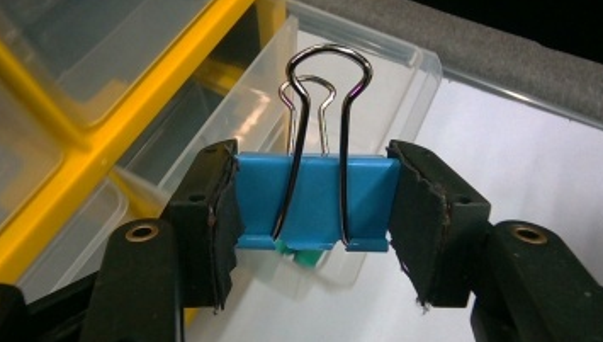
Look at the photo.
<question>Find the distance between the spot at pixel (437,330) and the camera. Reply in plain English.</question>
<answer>0.304 metres from the camera.</answer>
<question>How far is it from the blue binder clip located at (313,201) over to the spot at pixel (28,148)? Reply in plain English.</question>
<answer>My estimate is 0.090 metres.</answer>
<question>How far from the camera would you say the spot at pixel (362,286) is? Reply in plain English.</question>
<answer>0.316 metres from the camera.</answer>
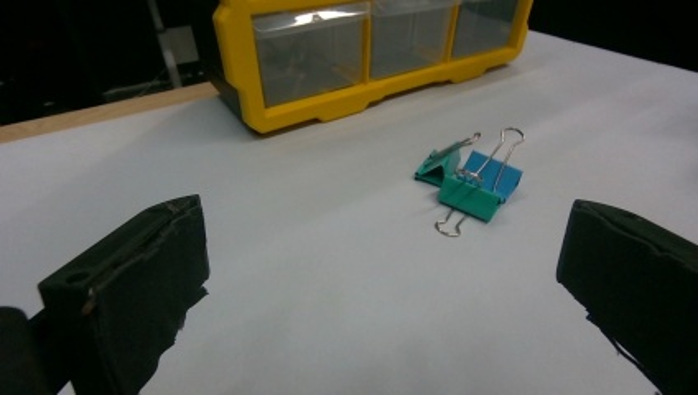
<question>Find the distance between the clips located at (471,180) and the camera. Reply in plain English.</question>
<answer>0.269 metres from the camera.</answer>
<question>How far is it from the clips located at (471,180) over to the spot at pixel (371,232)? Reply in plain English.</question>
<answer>My estimate is 0.088 metres.</answer>
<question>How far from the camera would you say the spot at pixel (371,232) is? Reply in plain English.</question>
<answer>0.249 metres from the camera.</answer>
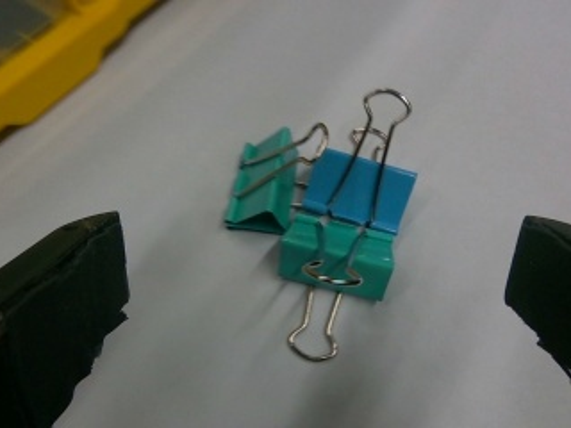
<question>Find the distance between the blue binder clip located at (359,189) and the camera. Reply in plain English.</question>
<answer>0.160 metres from the camera.</answer>
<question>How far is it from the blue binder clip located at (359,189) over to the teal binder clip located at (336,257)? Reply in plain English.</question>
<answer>My estimate is 0.034 metres.</answer>
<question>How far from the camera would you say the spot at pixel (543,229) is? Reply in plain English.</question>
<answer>0.081 metres from the camera.</answer>
